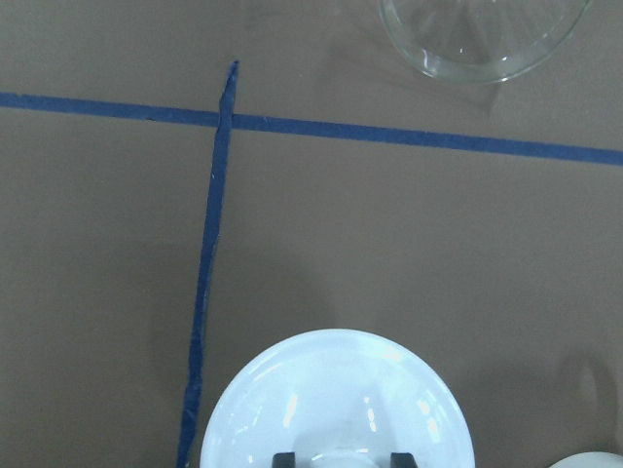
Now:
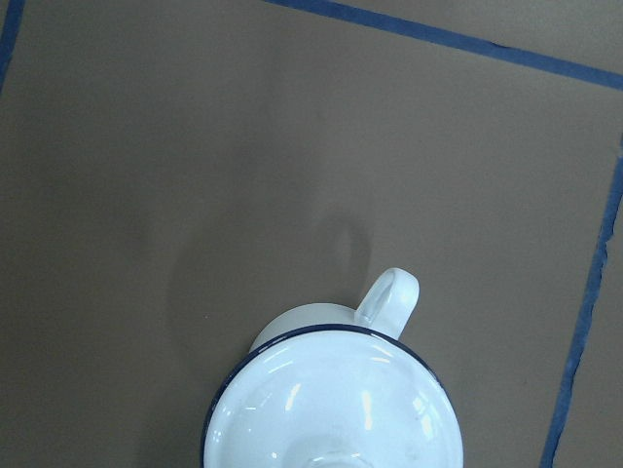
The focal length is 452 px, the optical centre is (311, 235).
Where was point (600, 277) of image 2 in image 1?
out of view
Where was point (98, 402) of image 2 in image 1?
out of view
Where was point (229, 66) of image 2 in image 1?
[438, 218]
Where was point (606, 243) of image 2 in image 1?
out of view
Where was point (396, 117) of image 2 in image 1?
[611, 244]
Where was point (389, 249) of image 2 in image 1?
out of view
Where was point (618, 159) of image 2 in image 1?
out of view
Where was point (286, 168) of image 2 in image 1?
[514, 311]
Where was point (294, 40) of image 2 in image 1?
[497, 183]
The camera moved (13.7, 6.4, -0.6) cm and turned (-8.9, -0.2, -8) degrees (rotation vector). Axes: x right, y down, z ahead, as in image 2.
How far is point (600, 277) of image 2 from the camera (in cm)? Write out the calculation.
In image 1: out of view, so can't triangulate
Estimated depth ~ 29.5 cm
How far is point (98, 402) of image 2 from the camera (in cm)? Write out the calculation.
In image 1: out of view, so can't triangulate
Estimated depth ~ 28.6 cm
